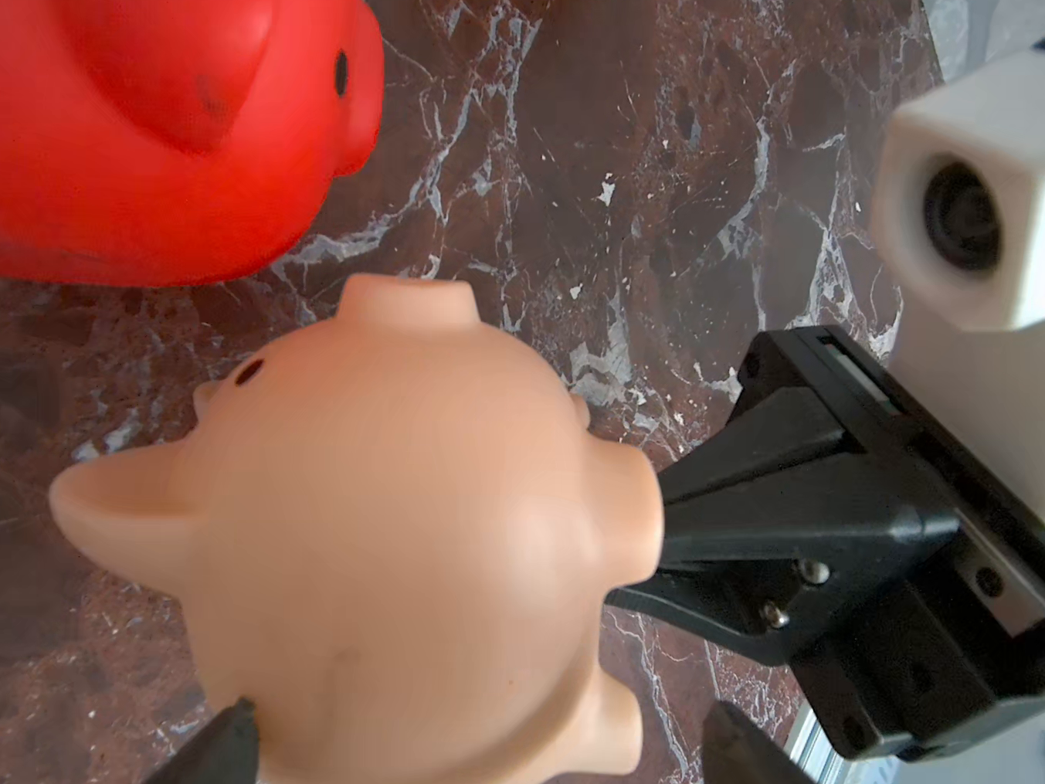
(1) in this photo, which way does the peach-tan piggy bank at pixel (391, 524) have to slide to end up at the red piggy bank at pixel (61, 128): right or left?
Solution: left
(2) Is a finger opening of 6 cm wide enough for the peach-tan piggy bank at pixel (391, 524)? True or false?
Solution: False
(3) The red piggy bank at pixel (61, 128) is the goal: which vertical direction on screen gets the peach-tan piggy bank at pixel (391, 524) there?
Solution: up
